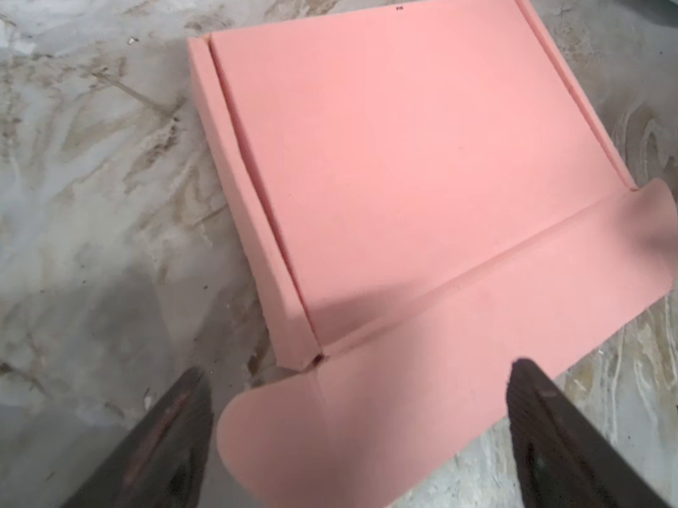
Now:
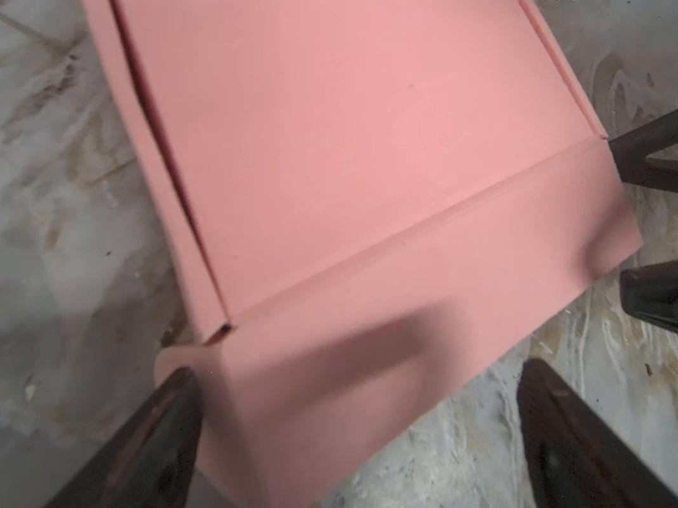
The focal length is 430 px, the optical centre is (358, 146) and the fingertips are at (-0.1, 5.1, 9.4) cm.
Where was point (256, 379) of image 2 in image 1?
[342, 402]
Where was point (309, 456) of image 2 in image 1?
[379, 469]
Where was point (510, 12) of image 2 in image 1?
[546, 76]
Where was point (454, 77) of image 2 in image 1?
[498, 141]
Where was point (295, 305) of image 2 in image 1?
[374, 338]
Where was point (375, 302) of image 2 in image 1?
[437, 337]
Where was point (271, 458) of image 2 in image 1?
[351, 468]
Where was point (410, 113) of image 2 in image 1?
[461, 175]
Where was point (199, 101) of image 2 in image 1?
[291, 169]
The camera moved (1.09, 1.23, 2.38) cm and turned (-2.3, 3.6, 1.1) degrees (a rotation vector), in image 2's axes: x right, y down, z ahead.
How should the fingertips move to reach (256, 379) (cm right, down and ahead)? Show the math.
In image 1: (342, 402)
Lens distortion: small
With the camera's turn undone = (342, 402) rotated by (2.3, -3.6, -1.1) degrees = (320, 381)
Disparity in x = 320 - 256 = 64 px
Pixels from centre = 320 - 358 = -38 px
Depth = (focal length * move right - pixels from centre * move ahead) / disparity = (430 * 1.09 - (-38) * 2.38) / 64 = (468.7 - (-90.44)) / 64 = 559.14 / 64 = 8.7 cm
Right of the camera ≈ -2.1 cm
Down from the camera ≈ 4.4 cm
Offset = (right, down, depth) - fingertips = (-2.1, 4.4, 8.7) - (-0.1, 5.1, 9.4) = (-2.0, -0.7, -0.7) cm
If I closed now, would that point be between the fingertips? maybe
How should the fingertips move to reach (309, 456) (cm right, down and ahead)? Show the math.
In image 1: (379, 469)
Lens distortion: small
With the camera's turn undone = (379, 469) rotated by (2.3, -3.6, -1.1) degrees = (358, 442)
Disparity in x = 358 - 309 = 49 px
Pixels from centre = 358 - 358 = 0 px
Depth = (focal length * move right - pixels from centre * move ahead) / disparity = (430 * 1.09 - 0 * 2.38) / 49 = (468.7 - 0) / 49 = 468.7 / 49 = 9.6 cm
Right of the camera ≈ -1.1 cm
Down from the camera ≈ 6.4 cm
Offset = (right, down, depth) - fingertips = (-1.1, 6.4, 9.6) - (-0.1, 5.1, 9.4) = (-1.0, 1.3, 0.2) cm
If I closed now, would that point be between the fingertips? maybe
